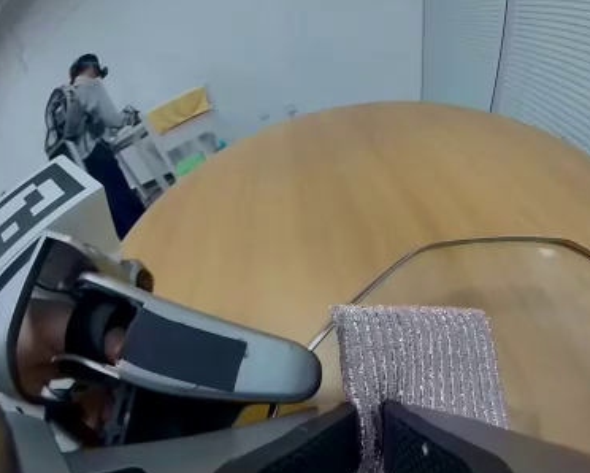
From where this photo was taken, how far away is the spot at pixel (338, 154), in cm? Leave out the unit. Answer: 40
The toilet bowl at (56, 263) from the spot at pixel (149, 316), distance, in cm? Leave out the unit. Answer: Toilet bowl not found.
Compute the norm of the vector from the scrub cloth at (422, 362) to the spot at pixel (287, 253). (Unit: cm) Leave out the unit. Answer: 19
